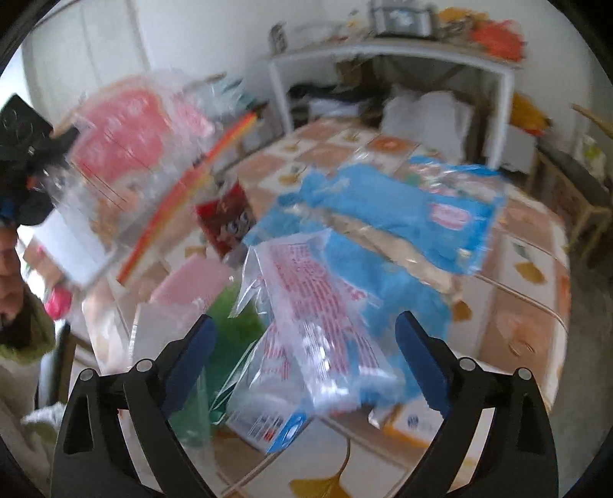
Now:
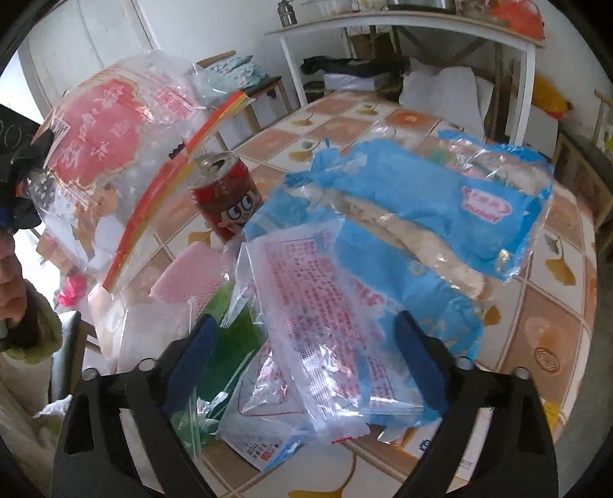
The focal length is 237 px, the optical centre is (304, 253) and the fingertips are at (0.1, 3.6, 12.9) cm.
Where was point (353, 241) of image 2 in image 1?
[339, 248]
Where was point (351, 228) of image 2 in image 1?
[337, 238]
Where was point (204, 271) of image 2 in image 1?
[205, 279]
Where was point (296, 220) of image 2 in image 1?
[290, 232]
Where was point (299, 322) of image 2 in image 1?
[299, 307]
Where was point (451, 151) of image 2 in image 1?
[420, 172]
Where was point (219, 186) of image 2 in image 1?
[220, 203]
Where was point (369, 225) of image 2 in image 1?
[351, 236]
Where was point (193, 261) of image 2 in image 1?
[193, 270]
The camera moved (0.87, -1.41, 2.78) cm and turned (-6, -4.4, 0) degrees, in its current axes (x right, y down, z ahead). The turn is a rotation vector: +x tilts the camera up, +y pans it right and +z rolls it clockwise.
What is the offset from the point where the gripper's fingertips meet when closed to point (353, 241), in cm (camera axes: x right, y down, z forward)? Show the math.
In image 1: (339, 248)
Lens distortion: small
Corrected for the turn = (339, 248) rotated by (6, 4.4, 0) degrees = (358, 223)
Parallax in y = 223 - 241 = -18 px
Pixels from centre = 223 - 253 = -30 px
Depth = (focal length * move down - pixels from centre * move ahead) / parallax = (237 * (-1.41) - (-30) * 2.78) / (-18) = (-334.17 - (-83.4)) / (-18) = -250.77 / (-18) = 13.9 cm
Right of the camera = (x - centre x) * depth / focal length = (353 - 304) * 13.9 / 237 = 2.9 cm
Down from the camera = (y - centre y) * depth / focal length = (241 - 253) * 13.9 / 237 = -0.7 cm
Offset = (right, down, depth) - fingertips = (2.9, -0.7, 13.9) - (0.1, 3.6, 12.9) = (2.8, -4.3, 1.0) cm
Between the fingers? no
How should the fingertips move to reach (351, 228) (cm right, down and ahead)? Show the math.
In image 1: (337, 238)
Lens distortion: small
Corrected for the turn = (337, 238) rotated by (6, 4.4, 0) degrees = (356, 212)
Parallax in y = 212 - 228 = -16 px
Pixels from centre = 212 - 253 = -41 px
Depth = (focal length * move down - pixels from centre * move ahead) / parallax = (237 * (-1.41) - (-41) * 2.78) / (-16) = (-334.17 - (-113.98)) / (-16) = -220.19 / (-16) = 13.8 cm
Right of the camera = (x - centre x) * depth / focal length = (351 - 304) * 13.8 / 237 = 2.7 cm
Down from the camera = (y - centre y) * depth / focal length = (228 - 253) * 13.8 / 237 = -1.5 cm
Offset = (right, down, depth) - fingertips = (2.7, -1.5, 13.8) - (0.1, 3.6, 12.9) = (2.6, -5.1, 0.9) cm
Between the fingers? no
